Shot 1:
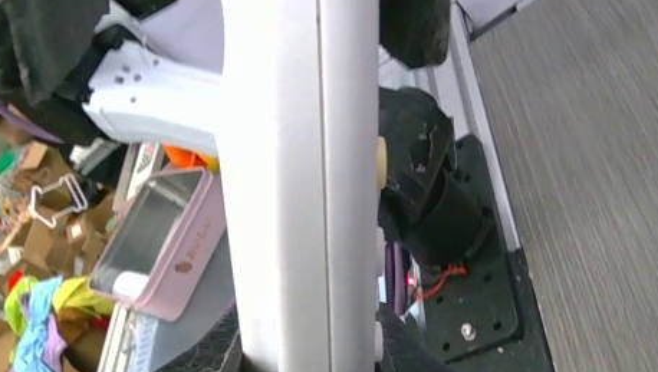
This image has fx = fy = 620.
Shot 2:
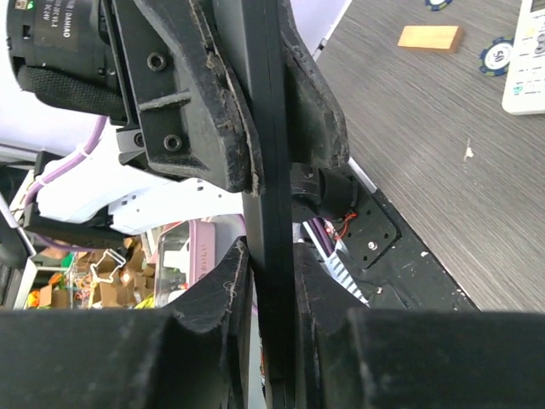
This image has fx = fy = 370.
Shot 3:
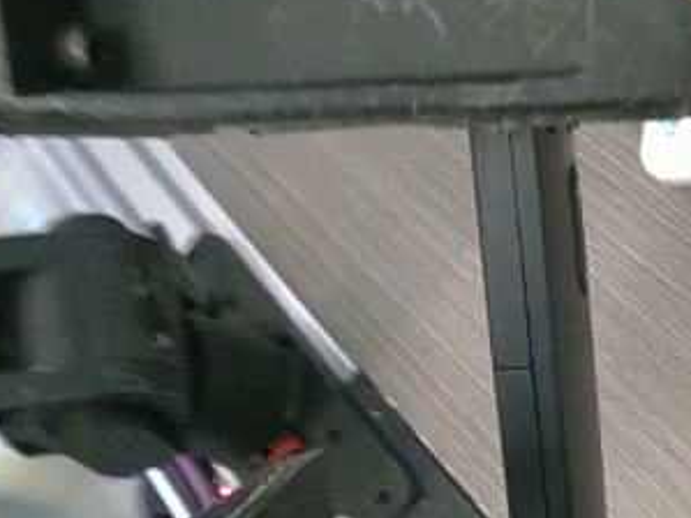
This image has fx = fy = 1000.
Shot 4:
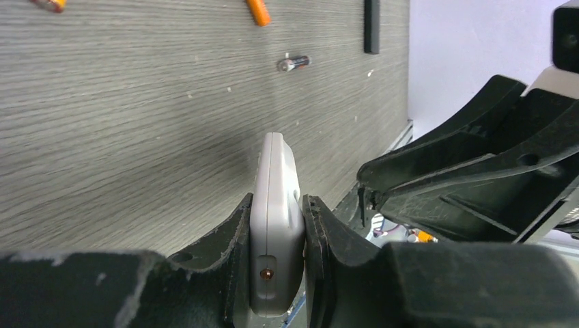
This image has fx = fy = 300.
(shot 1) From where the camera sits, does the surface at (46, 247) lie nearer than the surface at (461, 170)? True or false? false
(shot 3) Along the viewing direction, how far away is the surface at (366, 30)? about 12.5 centimetres
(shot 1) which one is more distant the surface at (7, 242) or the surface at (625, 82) the surface at (7, 242)
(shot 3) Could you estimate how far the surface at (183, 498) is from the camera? about 51.7 centimetres
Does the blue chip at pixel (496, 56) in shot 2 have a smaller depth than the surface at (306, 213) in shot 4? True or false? false
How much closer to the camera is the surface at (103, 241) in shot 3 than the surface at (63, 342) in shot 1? 207.2 centimetres
